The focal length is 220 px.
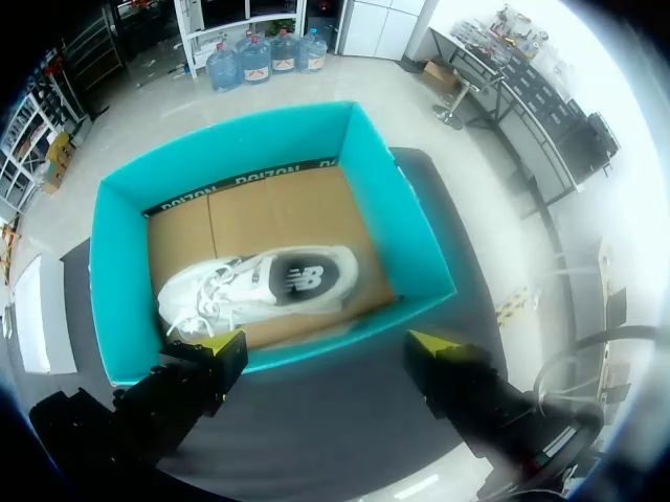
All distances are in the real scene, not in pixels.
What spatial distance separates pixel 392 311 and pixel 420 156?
0.378 m

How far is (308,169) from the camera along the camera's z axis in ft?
1.275

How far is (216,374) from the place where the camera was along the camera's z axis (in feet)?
0.225

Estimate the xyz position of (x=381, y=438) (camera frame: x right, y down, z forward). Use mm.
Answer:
(94, 328, 279)

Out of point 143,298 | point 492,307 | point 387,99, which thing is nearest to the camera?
point 143,298

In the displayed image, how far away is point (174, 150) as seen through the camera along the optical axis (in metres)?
0.224

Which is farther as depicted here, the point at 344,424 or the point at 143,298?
the point at 344,424

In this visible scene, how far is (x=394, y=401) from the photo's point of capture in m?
0.303

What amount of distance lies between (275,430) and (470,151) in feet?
7.688

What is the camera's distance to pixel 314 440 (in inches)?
10.55

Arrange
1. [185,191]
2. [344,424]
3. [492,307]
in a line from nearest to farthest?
[344,424], [185,191], [492,307]

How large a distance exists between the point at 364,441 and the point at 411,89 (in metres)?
2.714

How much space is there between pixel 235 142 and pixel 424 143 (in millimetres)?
1732

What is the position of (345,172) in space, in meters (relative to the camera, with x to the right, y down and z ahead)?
(0.031, -0.146, 0.380)

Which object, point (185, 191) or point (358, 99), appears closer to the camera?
point (185, 191)

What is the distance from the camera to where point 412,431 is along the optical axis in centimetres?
28.7

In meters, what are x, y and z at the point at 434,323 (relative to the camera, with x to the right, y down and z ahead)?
(0.190, 0.126, 0.348)

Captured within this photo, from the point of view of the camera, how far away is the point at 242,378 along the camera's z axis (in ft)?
0.938

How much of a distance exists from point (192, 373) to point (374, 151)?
29.6 cm

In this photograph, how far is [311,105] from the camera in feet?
0.828

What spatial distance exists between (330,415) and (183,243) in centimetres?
37.7

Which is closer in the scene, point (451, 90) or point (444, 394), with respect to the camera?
point (444, 394)

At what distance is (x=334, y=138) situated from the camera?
1.076 feet
